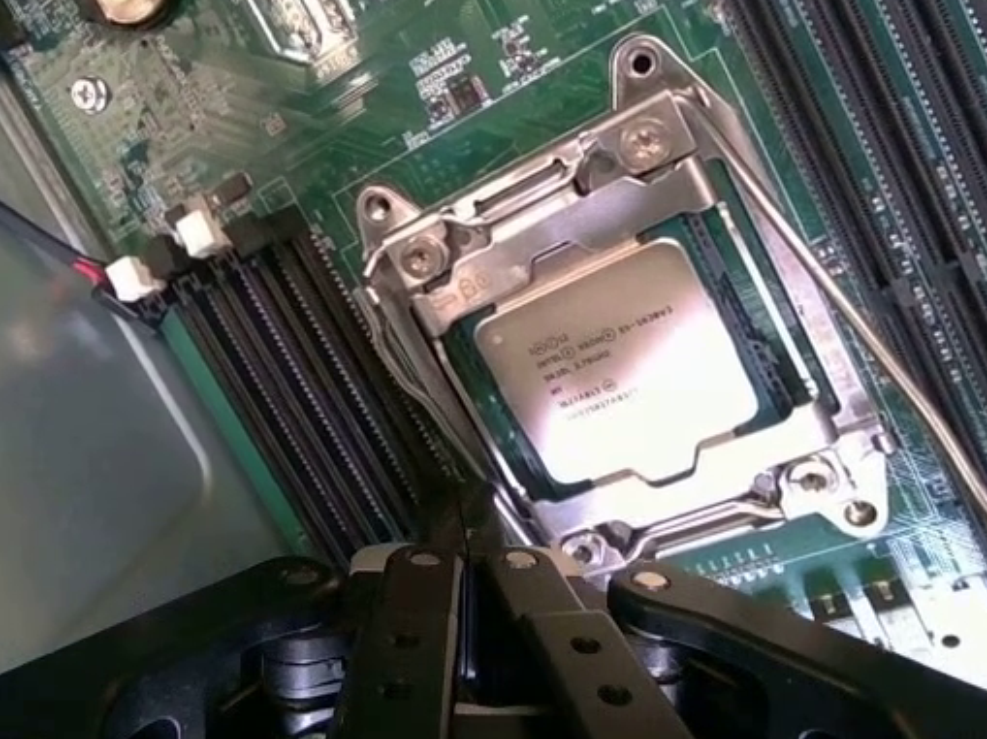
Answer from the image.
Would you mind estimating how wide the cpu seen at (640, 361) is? approximately 4.3 centimeters
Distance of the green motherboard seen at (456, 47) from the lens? approximately 14.4 centimeters
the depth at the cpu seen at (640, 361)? approximately 14.3 centimeters
